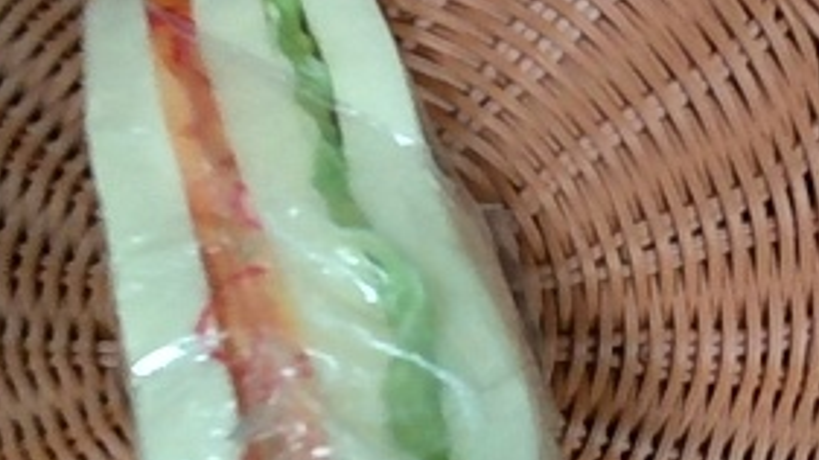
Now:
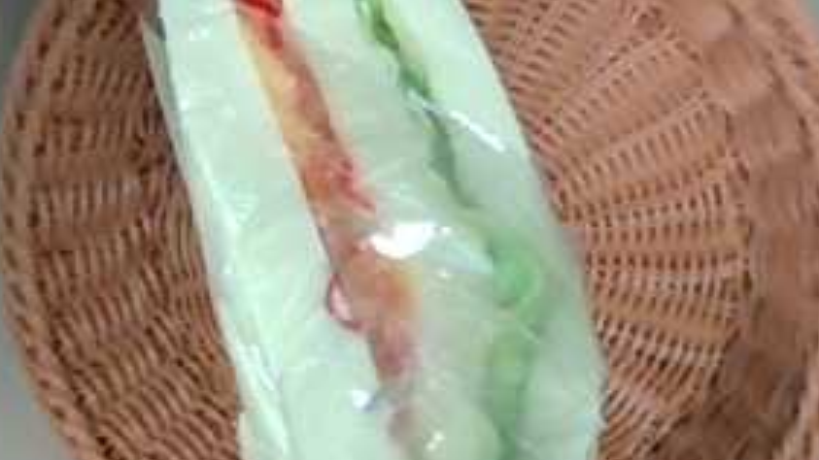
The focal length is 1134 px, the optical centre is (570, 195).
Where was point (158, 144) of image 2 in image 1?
out of view
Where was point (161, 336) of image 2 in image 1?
out of view
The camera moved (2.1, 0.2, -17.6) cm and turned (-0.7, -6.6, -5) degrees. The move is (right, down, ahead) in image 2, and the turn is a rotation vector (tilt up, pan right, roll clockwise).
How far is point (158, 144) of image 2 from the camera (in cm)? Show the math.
Same point in image 1: out of view, so can't triangulate
Depth by eye ~ 41.2 cm
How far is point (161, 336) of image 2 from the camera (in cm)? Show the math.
Same point in image 1: out of view, so can't triangulate
Depth by eye ~ 42.3 cm
